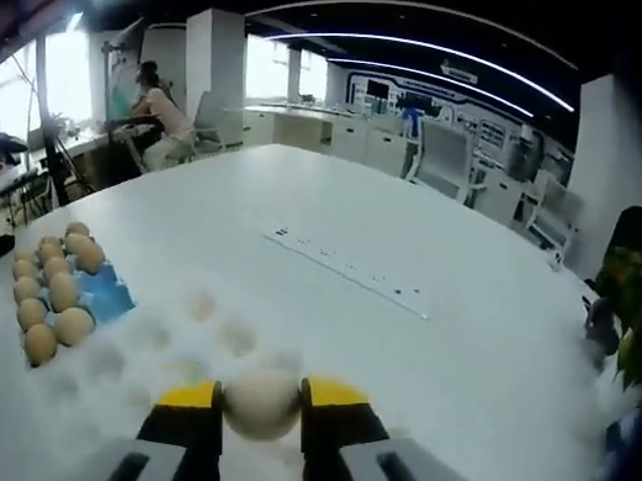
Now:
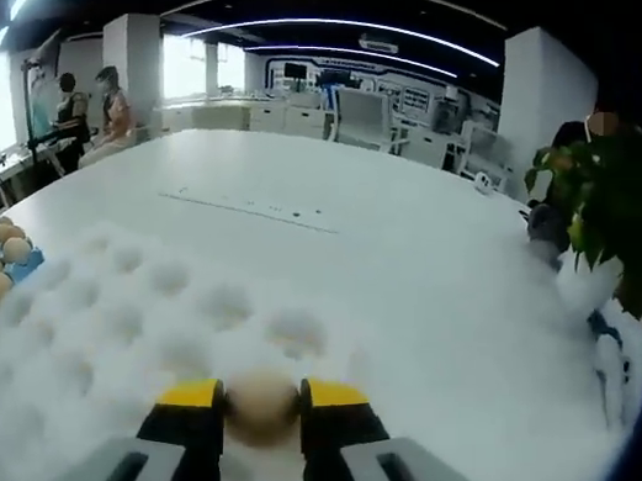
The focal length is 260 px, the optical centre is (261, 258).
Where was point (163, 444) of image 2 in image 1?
on the gripper
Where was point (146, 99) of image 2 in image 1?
[227, 97]
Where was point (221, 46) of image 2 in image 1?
[304, 53]
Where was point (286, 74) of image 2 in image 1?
[368, 91]
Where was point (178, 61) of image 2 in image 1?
[261, 62]
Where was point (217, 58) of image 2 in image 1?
[300, 65]
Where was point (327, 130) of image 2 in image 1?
[408, 161]
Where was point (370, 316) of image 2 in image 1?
[442, 419]
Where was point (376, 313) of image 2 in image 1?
[447, 417]
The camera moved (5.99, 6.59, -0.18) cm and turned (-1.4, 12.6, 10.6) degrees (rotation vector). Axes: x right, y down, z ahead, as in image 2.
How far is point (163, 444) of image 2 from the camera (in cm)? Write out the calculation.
In image 1: it moves with the camera, so can't triangulate
Depth by eye: about 5.5 cm
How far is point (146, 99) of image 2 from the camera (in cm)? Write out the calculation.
In image 1: (227, 97)
Lens distortion: too large to triangulate
Depth by eye: about 337.4 cm
